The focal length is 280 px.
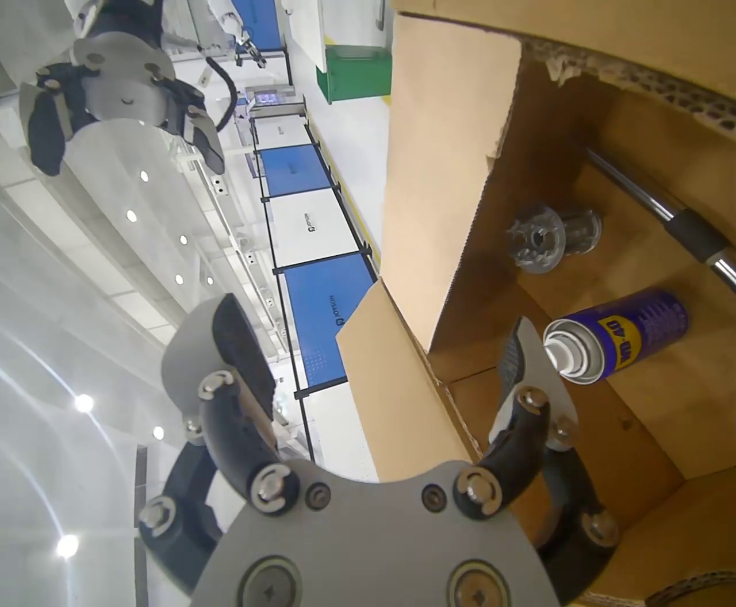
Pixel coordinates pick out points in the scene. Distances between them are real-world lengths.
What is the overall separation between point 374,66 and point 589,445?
81.95 inches

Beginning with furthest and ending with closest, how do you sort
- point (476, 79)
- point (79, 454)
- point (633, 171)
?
point (79, 454), point (633, 171), point (476, 79)

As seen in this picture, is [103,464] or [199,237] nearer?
[103,464]

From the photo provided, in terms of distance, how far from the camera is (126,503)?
6.128 meters

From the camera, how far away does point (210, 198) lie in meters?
8.346

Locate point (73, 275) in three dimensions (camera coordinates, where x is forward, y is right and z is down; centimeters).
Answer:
(620.7, -735.2, -68.7)

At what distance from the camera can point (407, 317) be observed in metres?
0.284

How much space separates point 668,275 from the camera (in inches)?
6.98

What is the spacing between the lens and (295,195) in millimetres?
3816

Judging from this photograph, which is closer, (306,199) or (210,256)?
(306,199)

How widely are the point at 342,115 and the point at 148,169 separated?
777.9cm

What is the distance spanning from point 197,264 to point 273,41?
21.700ft

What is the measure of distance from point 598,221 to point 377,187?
8.650ft

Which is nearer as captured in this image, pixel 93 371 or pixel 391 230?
pixel 391 230

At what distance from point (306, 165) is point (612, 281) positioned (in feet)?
15.518

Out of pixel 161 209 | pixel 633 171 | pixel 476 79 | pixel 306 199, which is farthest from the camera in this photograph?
pixel 161 209

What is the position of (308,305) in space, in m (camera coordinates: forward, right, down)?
(2.811, -0.688, 0.016)

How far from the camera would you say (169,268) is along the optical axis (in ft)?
27.000

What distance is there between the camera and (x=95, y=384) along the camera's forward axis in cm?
617.2

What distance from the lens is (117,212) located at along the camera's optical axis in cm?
673.2

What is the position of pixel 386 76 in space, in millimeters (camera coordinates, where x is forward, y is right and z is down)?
(1682, 59, -1441)

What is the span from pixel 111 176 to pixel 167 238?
2.086 meters

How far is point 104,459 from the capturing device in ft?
19.442
